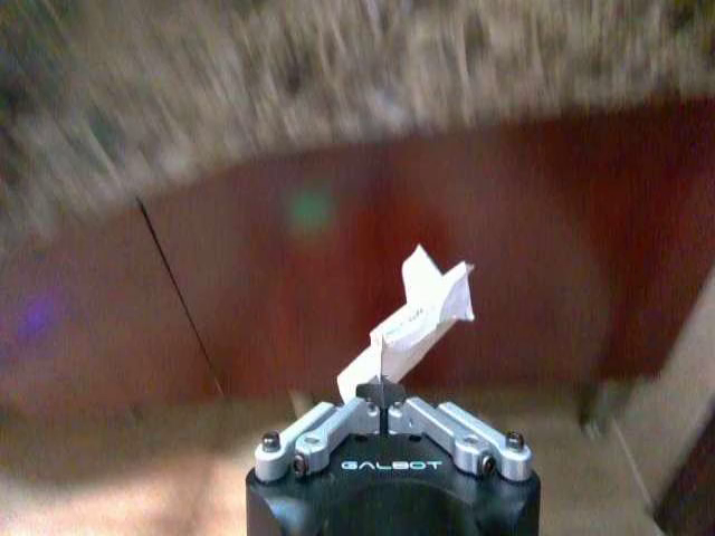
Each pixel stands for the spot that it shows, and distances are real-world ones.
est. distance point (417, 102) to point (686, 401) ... 56 centimetres
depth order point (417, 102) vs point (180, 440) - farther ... Point (180, 440)
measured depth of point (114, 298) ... 58 centimetres
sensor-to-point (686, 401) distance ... 56 centimetres
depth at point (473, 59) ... 34 centimetres
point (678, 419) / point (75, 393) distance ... 107 centimetres
